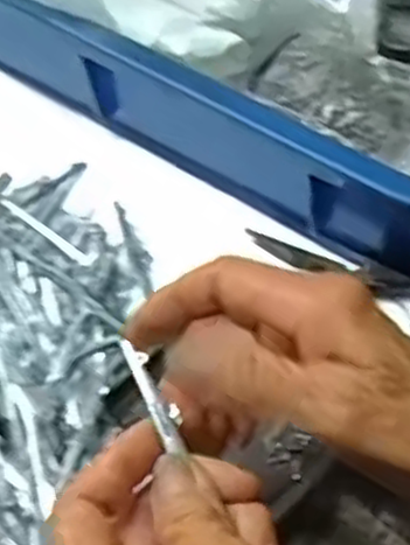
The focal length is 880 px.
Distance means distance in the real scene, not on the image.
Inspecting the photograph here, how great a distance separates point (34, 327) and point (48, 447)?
0.201 feet

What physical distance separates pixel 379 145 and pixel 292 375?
0.22 metres

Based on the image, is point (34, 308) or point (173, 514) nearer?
point (173, 514)

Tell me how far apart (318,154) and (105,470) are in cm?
17.6

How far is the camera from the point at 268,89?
1.574ft

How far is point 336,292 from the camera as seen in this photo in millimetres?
274

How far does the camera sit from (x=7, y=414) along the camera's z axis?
14.29 inches

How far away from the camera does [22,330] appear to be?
0.39 meters

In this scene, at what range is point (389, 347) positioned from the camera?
26.8 cm

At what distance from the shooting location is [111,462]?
0.859ft

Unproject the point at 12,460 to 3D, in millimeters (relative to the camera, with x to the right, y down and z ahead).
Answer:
(-78, 76, 355)

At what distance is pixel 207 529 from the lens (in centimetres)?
24.6

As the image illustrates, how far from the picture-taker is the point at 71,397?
15.03 inches

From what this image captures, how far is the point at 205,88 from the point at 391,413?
0.20 meters

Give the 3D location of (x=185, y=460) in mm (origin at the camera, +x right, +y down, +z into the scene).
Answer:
(-6, 59, 273)

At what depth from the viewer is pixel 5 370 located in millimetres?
375

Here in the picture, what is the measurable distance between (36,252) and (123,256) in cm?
4.2

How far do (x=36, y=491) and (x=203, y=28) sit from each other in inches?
10.22

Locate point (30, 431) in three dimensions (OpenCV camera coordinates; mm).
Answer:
(-70, 64, 352)
